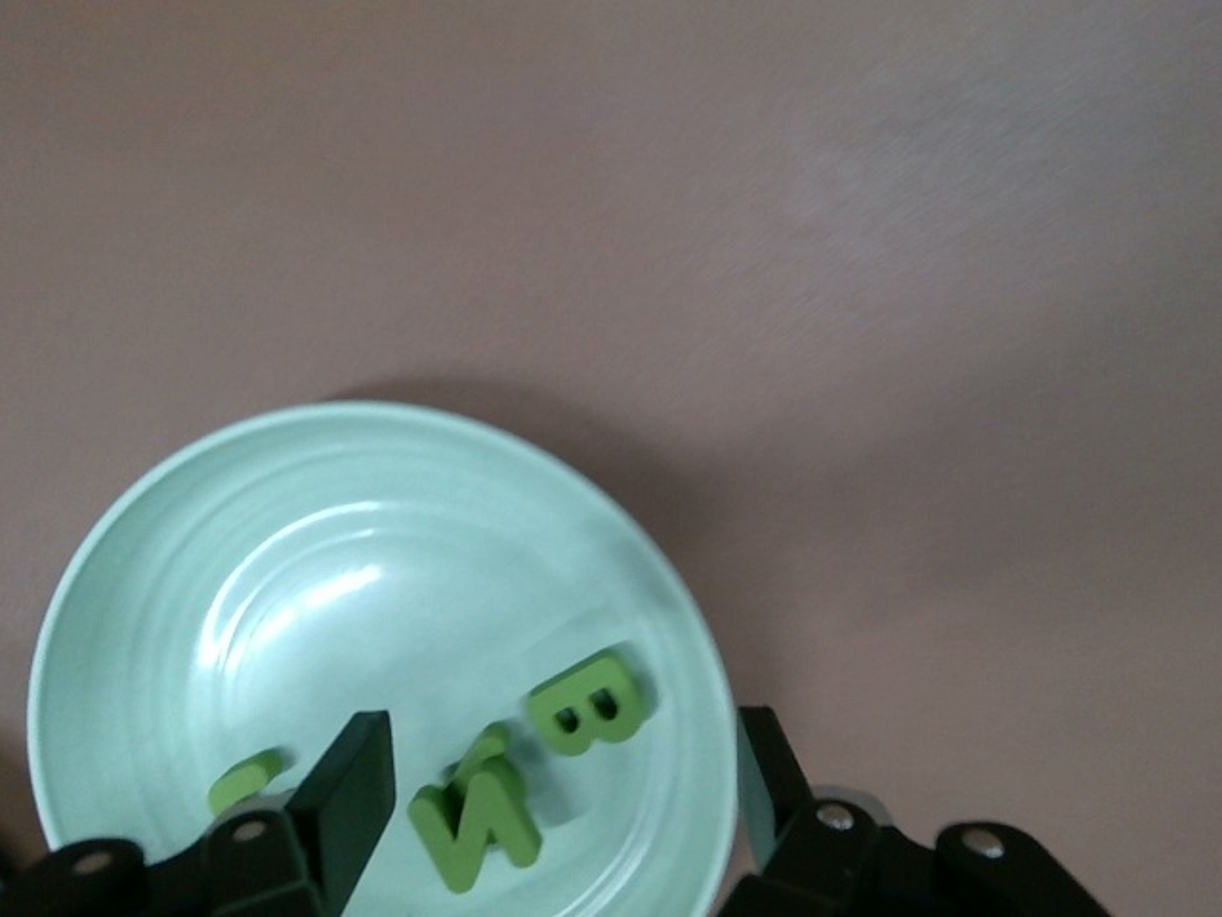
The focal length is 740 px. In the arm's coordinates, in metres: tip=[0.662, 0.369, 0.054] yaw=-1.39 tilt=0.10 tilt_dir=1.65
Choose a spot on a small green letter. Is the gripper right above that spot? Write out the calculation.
Small green letter: at (592, 702)
Going straight down, the gripper lands at: (591, 655)
Gap right in the picture ≈ -0.001 m
Gap up in the picture ≈ -0.014 m
Picture right, in the arm's axes = (cos(yaw), sin(yaw)) = (cos(-1.39), sin(-1.39)) = (0.180, -0.984)
Picture up, in the arm's axes = (-sin(yaw), cos(yaw)) = (0.984, 0.180)
Move = gap right × picture right + gap up × picture up = -0.001 × (0.180, -0.984) + (-0.014) × (0.984, 0.180) = (-0.014, -0.002) m
New position = tip + move = (0.662, 0.369) + (-0.014, -0.002) = (0.648, 0.367) m
Length of the move = √((-0.014)² + (-0.002)²) = 0.014 m
Lined up (within 0.02 m)? 0.014 < 0.02, so yes
